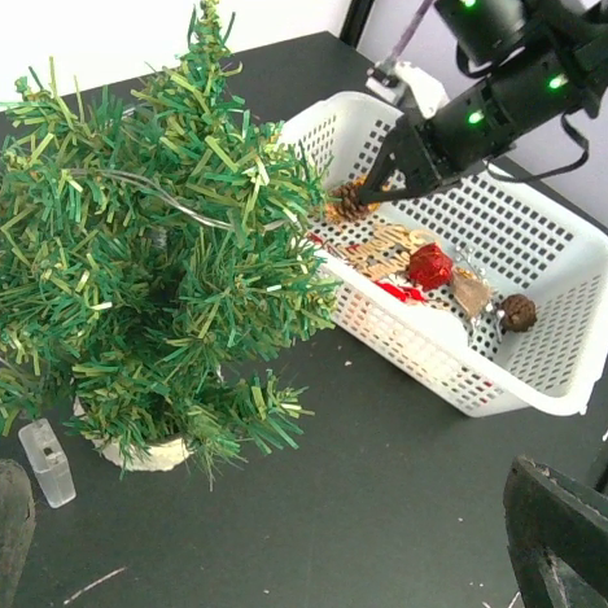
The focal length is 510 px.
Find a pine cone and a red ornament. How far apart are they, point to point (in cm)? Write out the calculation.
Pine cone: pixel (520, 310), depth ≈ 52.6 cm
Red ornament: pixel (431, 265), depth ≈ 53.4 cm
Gap in the image plane ≈ 10.3 cm
Depth gap = 53.4 − 52.6 = 0.8 cm
Distance = √(gap in the image plane² + depth gap²) = √(10.3² + 0.8²) = 10.3 cm
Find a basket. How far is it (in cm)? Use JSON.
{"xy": [538, 252], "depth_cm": 55.4}
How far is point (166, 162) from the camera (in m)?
0.204
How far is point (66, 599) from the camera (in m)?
0.326
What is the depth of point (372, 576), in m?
0.376
